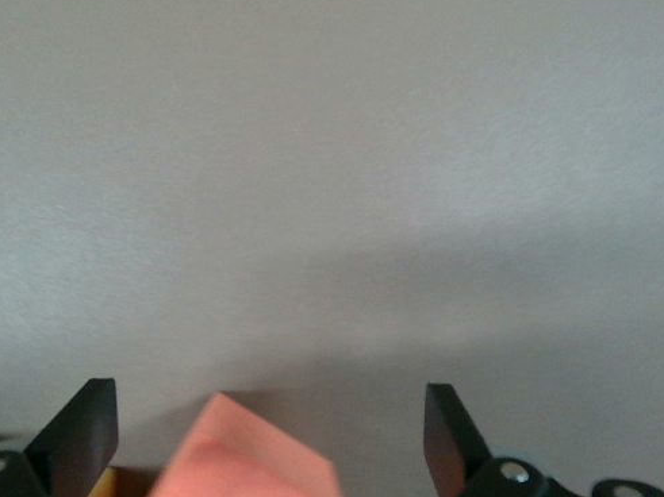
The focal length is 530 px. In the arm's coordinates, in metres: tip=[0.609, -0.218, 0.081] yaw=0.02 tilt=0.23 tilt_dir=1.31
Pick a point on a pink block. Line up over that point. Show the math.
Pink block: at (238, 476)
Where the gripper would land: (272, 367)
Gap right in the picture ≈ -0.013 m
Gap up in the picture ≈ -0.029 m
Picture right, in the arm's axes = (cos(yaw), sin(yaw)) = (cos(0.02), sin(0.02)) = (1.000, 0.020)
Picture up, in the arm's axes = (-sin(yaw), cos(yaw)) = (-0.020, 1.000)
Move = gap right · picture right + gap up · picture up = -0.013 · (1.000, 0.020) + (-0.029) · (-0.020, 1.000) = (-0.012, -0.029) m
Goal = tip + move = (0.609, -0.218) + (-0.012, -0.029) = (0.597, -0.247) m
Distance to move = √((-0.012)² + (-0.029)²) = 0.031 m
Already lined up (within 0.02 m)? 0.031 ≥ 0.02, so no
